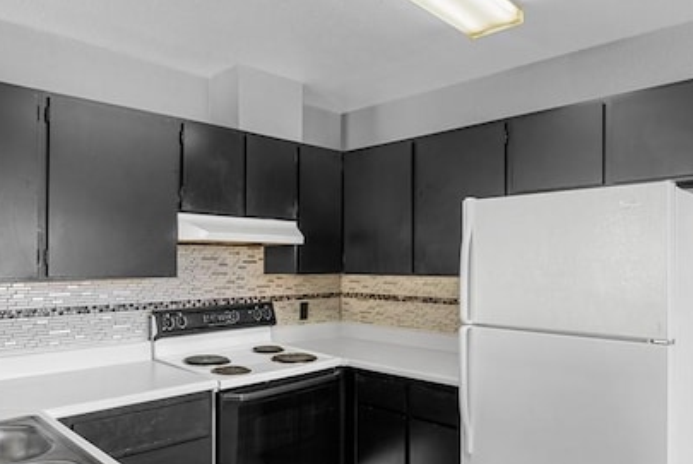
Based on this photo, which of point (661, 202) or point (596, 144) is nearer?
point (661, 202)

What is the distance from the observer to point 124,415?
2.12 meters

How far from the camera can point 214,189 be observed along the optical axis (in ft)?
9.53

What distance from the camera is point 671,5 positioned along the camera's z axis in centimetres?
265

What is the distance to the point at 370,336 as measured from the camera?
12.6 feet

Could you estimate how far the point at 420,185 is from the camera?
329 cm

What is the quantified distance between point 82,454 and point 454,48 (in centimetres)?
256

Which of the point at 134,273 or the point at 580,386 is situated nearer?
the point at 580,386

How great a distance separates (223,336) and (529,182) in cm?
187

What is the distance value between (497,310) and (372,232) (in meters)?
1.30

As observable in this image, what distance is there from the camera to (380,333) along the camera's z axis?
379 cm

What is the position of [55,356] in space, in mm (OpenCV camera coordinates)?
(-1391, 596, 2515)

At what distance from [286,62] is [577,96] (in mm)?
1552

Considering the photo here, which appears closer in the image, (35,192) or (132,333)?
(35,192)

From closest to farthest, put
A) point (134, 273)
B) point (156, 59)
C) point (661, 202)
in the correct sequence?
point (661, 202), point (134, 273), point (156, 59)

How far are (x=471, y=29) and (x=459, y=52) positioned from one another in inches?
18.2

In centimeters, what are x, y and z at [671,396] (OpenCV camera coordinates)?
(107, 55, 194)

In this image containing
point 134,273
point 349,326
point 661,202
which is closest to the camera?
point 661,202

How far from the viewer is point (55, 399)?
2031mm

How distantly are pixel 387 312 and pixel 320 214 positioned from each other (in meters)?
0.82

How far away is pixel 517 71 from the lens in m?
3.36

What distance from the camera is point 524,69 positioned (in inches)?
131

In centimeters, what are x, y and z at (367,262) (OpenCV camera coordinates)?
(12, 20, 352)
